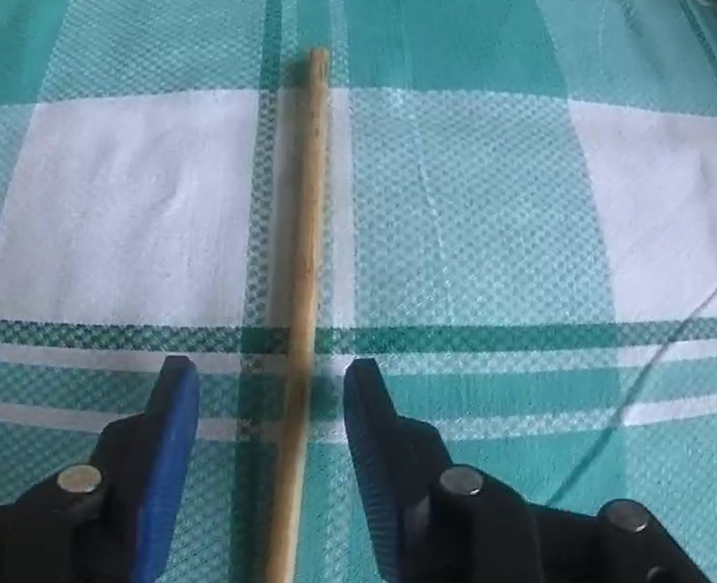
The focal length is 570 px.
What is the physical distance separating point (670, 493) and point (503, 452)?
2.11 inches

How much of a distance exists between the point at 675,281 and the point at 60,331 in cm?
17.7

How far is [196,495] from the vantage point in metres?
0.126

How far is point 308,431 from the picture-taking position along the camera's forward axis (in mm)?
133

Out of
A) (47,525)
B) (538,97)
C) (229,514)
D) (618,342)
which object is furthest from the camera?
(538,97)

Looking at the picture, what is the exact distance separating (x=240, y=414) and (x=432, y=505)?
0.216 ft

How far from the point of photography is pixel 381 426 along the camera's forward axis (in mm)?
99

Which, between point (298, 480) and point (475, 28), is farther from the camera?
point (475, 28)

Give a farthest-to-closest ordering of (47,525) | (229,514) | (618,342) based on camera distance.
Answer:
(618,342) → (229,514) → (47,525)

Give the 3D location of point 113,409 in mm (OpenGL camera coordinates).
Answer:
(-60, -31, -130)

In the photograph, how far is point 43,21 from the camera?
0.171 meters

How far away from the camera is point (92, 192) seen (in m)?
0.149

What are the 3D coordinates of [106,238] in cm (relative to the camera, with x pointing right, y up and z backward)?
(-7.0, 1.4, -14.5)

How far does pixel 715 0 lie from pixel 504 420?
22.6 centimetres

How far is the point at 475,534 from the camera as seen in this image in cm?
7.3

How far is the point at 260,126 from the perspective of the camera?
0.161 metres

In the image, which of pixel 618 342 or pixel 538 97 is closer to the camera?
pixel 618 342

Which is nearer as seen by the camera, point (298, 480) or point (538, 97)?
point (298, 480)

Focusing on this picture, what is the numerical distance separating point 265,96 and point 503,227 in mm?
82

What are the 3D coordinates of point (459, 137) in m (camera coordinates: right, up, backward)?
(0.031, 0.046, -0.165)

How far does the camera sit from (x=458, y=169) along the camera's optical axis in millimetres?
161

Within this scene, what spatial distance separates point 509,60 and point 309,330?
0.377 ft

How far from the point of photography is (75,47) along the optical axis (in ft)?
0.548
